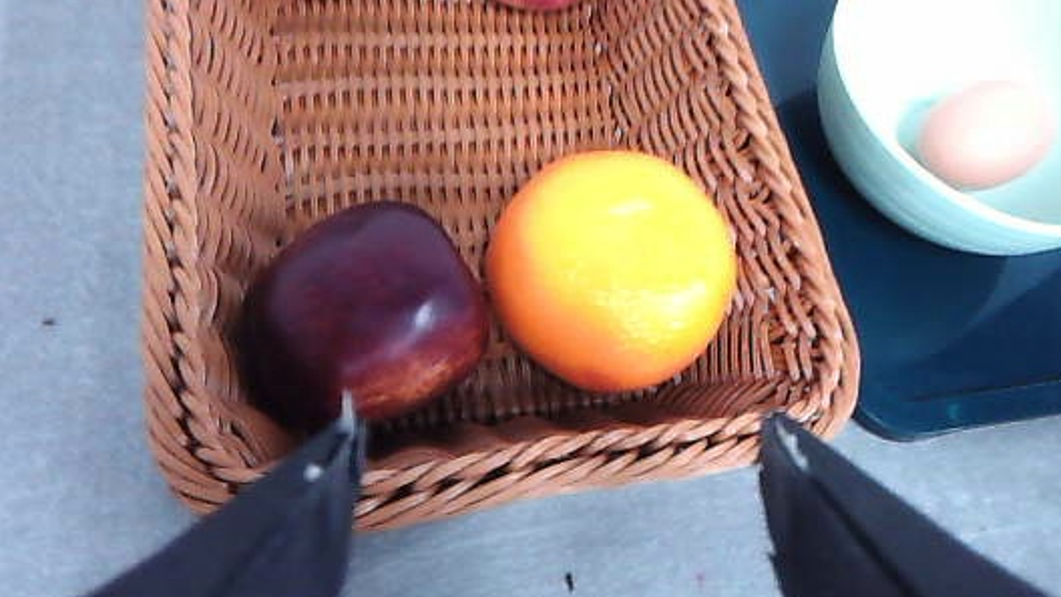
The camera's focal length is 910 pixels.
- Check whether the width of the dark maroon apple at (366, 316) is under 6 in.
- yes
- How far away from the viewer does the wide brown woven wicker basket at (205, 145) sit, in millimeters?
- approximately 267 mm
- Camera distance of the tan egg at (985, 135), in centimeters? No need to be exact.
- approximately 39 cm
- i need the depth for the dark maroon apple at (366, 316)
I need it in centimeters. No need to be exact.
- approximately 24 cm
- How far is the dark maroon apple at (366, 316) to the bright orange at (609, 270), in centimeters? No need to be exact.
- approximately 7 cm
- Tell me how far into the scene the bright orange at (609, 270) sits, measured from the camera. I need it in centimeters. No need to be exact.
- approximately 26 cm
